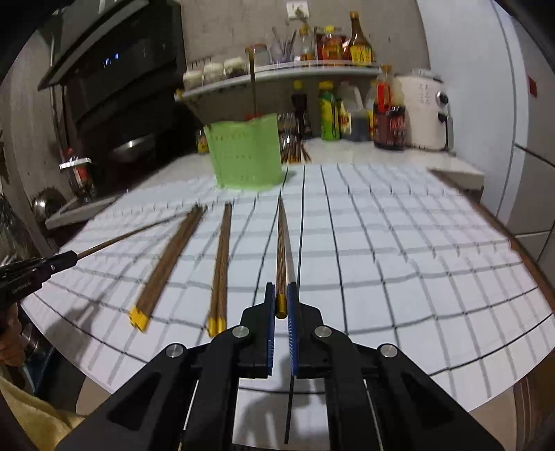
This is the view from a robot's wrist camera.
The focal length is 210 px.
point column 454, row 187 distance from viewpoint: 33.8 centimeters
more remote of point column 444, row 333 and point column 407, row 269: point column 407, row 269
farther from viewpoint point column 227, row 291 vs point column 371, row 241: point column 371, row 241
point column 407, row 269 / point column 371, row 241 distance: 6.0 centimeters
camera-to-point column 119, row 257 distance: 27.0 centimeters
